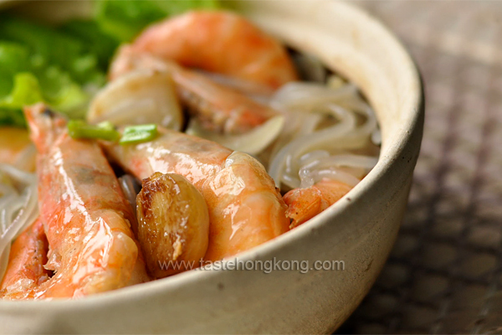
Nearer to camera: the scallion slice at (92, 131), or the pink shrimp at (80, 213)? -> the pink shrimp
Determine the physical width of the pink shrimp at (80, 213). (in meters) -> about 0.023 meters
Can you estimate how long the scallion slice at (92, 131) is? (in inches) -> about 0.6 inches
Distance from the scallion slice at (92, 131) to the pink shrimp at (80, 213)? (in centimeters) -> about 4.0 centimeters
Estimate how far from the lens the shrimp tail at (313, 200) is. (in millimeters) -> about 202 millimeters
